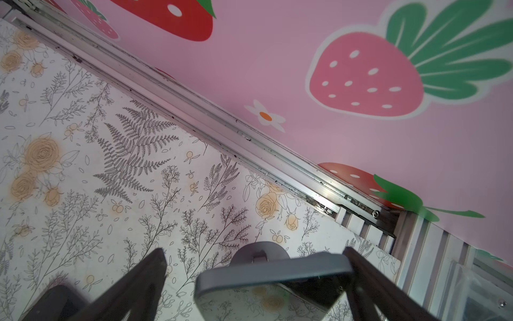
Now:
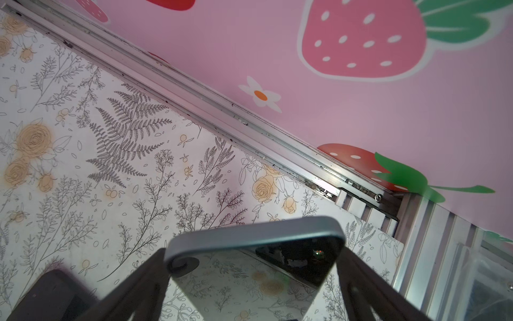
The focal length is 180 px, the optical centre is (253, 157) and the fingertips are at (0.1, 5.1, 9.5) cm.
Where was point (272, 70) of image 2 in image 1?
[279, 98]
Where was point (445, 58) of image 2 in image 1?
[440, 109]
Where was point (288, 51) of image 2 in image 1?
[295, 85]
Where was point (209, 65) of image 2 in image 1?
[216, 86]
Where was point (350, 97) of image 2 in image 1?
[353, 128]
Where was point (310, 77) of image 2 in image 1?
[316, 108]
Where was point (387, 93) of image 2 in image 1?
[387, 129]
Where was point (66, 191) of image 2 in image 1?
[72, 206]
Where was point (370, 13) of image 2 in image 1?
[375, 67]
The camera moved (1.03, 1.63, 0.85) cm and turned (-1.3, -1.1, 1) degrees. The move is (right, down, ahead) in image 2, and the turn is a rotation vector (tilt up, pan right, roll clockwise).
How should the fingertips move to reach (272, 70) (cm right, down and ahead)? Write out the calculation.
Match in image 1: (279, 98)
Lens distortion: small, but non-square pixels can throw off triangulation
Estimated depth ~ 16.7 cm
Right of the camera ~ 1.8 cm
Down from the camera ~ -7.5 cm
From the fingertips = (right, down, depth) - fingertips = (1.8, -7.5, 16.7) - (0.1, 5.1, 9.5) = (1.7, -12.6, 7.2) cm
Would closing now pinch that exact spot? no
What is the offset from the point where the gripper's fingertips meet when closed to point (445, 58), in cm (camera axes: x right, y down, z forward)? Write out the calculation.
Match in image 1: (440, 109)
Lens distortion: small
Corrected for the turn = (440, 109) rotated by (1.3, 1.1, -1) degrees = (448, 100)
Disparity in y = 100 - 58 = 42 px
Pixels from centre = 100 - 157 = -57 px
Depth = (focal length * move down - pixels from centre * move ahead) / disparity = (180 * 1.63 - (-57) * 0.85) / 42 = (293.4 - (-48.45)) / 42 = 341.85 / 42 = 8.1 cm
Right of the camera ~ 8.7 cm
Down from the camera ~ -4.2 cm
From the fingertips = (right, down, depth) - fingertips = (8.7, -4.2, 8.1) - (0.1, 5.1, 9.5) = (8.6, -9.3, -1.4) cm
Would closing now pinch that exact spot? no
